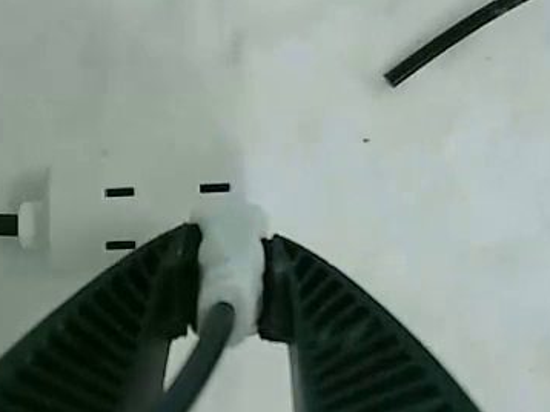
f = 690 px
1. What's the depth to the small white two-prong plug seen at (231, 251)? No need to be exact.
approximately 0.13 metres
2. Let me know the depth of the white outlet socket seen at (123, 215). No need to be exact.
approximately 0.18 metres
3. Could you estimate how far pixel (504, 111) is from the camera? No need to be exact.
approximately 0.19 metres
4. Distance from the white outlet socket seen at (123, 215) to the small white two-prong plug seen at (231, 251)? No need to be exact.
approximately 0.06 metres
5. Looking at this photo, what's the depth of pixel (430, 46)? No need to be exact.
approximately 0.18 metres
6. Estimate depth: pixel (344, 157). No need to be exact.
approximately 0.18 metres
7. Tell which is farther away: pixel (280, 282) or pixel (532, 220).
pixel (532, 220)
